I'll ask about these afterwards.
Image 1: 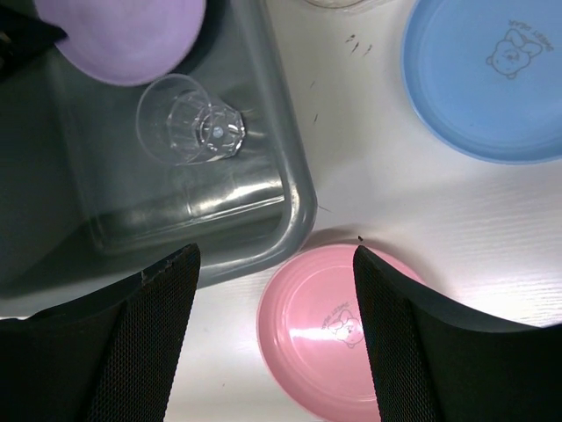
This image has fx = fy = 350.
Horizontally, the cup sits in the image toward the left.
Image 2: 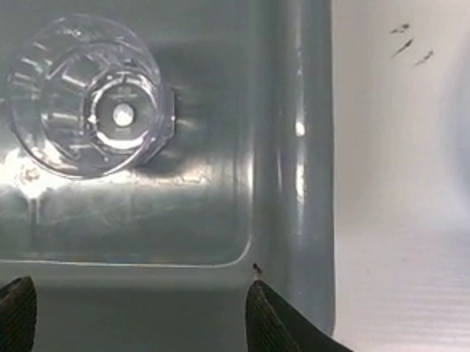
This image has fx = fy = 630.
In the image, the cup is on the left.
